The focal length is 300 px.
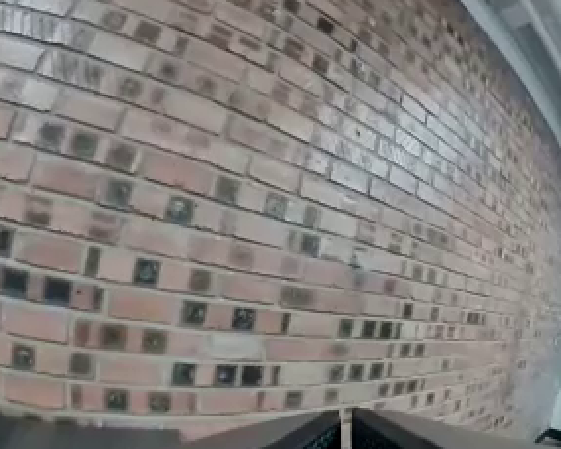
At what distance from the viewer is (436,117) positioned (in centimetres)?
86.1

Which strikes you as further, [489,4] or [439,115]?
[489,4]

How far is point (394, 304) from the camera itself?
29.53 inches

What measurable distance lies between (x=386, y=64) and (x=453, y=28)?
51.5 cm

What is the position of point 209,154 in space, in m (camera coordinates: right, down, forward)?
(-0.134, -0.131, 0.566)

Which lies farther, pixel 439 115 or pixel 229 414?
pixel 439 115

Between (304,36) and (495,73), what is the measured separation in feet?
3.432

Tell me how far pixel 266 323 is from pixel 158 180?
0.342 meters

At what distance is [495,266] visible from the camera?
3.329ft

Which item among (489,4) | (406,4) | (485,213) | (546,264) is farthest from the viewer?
(546,264)

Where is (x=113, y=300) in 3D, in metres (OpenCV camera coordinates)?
(-0.288, 0.121, 0.485)

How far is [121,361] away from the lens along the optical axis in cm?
48.1

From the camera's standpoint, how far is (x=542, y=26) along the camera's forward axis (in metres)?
0.972

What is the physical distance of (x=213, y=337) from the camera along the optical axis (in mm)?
552

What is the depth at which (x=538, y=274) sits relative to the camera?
4.160 ft

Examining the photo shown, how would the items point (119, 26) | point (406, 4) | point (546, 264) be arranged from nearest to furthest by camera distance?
point (119, 26)
point (406, 4)
point (546, 264)

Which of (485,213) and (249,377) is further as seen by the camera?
(485,213)

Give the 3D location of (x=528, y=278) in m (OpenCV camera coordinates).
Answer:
(1.286, 0.266, 1.195)

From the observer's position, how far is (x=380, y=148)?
29.45 inches

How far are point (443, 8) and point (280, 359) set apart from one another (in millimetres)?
1342

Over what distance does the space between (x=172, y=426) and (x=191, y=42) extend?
0.736 m

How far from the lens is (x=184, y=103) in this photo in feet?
1.797

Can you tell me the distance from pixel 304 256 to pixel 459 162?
0.693 m
